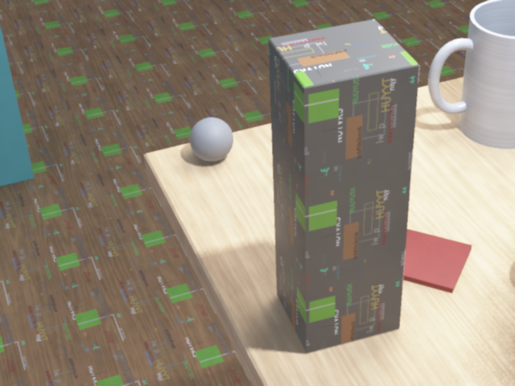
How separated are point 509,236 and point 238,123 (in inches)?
61.87

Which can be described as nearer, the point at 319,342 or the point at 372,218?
the point at 372,218

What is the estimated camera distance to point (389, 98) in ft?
1.806

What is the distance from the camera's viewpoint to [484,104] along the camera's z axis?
83.4cm

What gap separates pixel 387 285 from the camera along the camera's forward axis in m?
0.643

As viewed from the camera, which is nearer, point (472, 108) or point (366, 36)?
point (366, 36)

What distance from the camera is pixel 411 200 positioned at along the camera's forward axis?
2.606 ft

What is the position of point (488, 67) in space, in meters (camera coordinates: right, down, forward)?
(0.201, -0.109, 0.812)

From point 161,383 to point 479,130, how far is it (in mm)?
939

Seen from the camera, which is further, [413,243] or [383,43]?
[413,243]

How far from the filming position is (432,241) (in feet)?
2.436

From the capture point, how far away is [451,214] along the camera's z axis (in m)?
0.777

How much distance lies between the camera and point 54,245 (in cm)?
193.6

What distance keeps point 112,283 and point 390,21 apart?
4.225 ft

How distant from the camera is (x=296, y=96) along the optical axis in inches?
21.46

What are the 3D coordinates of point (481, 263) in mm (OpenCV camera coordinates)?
(175, 55, 727)

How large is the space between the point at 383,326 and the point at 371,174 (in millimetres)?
139
